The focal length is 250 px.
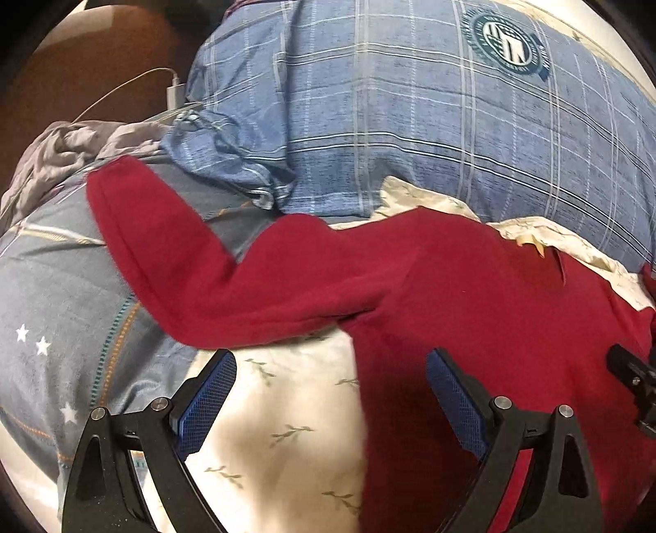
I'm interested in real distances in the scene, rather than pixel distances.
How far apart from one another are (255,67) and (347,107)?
0.609ft

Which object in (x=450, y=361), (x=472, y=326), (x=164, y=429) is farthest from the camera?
(x=472, y=326)

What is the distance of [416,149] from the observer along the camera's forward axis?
29.5cm

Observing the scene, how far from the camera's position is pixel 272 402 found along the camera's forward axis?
0.145 meters

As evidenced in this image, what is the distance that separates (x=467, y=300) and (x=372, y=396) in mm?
110

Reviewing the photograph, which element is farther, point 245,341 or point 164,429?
point 245,341

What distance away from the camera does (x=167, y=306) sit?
183 mm

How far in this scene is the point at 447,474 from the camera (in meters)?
0.090

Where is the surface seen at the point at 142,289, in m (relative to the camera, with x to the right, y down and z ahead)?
(-0.162, 0.009, 0.178)

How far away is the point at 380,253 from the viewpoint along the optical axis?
0.224m

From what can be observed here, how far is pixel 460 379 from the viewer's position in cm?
8.1

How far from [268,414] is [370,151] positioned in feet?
1.056

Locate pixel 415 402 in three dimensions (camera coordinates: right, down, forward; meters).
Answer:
(0.049, 0.069, 0.125)

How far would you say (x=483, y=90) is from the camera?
0.236m

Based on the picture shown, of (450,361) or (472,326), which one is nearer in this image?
(450,361)

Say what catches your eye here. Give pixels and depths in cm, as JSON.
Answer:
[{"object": "blue pillow", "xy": [431, 135], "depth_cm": 28.3}]

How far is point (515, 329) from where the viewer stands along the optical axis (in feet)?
0.526

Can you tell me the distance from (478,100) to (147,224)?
437 millimetres
